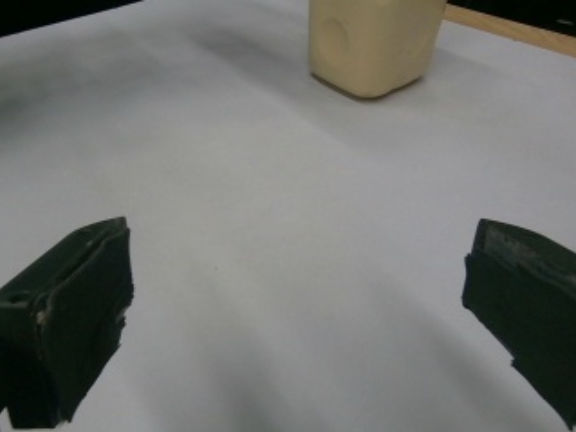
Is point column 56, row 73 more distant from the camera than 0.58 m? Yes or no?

no

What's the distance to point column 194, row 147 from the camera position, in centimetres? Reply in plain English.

Measured from the camera, point column 194, row 147 is 28 cm away.

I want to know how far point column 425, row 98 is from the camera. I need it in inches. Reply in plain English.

From where the picture was taken, point column 425, row 98 is about 13 in away.

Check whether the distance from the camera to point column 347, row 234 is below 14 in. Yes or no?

yes

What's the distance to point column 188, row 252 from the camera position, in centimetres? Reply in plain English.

The estimated depth of point column 188, row 252 from the camera is 21 cm.

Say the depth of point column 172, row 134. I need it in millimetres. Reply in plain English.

The camera sees point column 172, row 134 at a depth of 294 mm.

